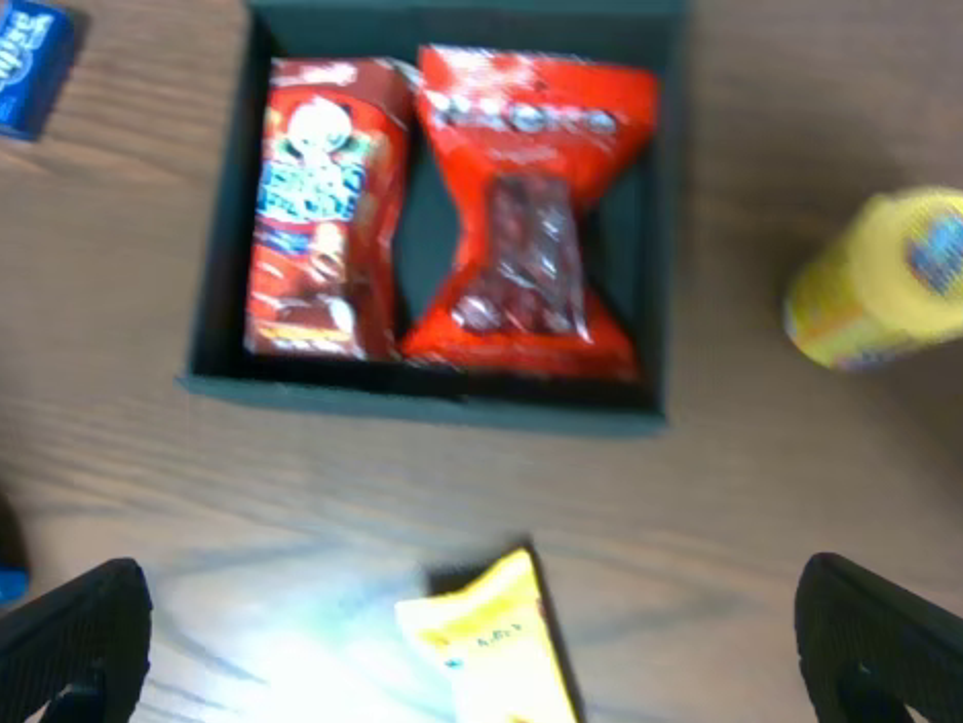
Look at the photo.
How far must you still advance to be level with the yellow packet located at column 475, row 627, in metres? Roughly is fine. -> around 0.15 metres
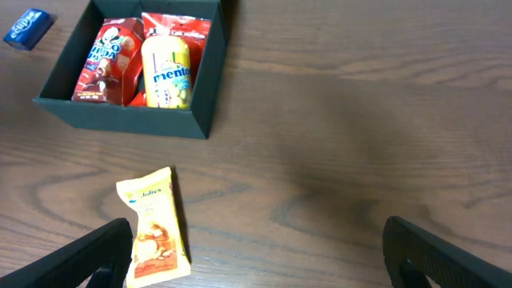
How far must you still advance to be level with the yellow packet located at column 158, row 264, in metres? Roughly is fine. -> around 0.13 metres
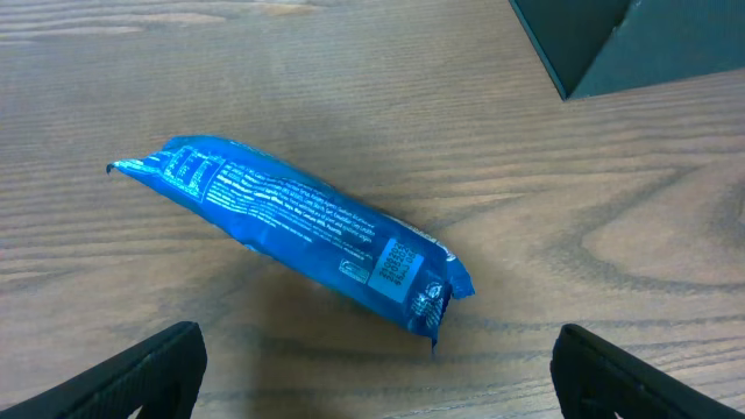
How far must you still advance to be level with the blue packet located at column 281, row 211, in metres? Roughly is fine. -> around 0.09 metres
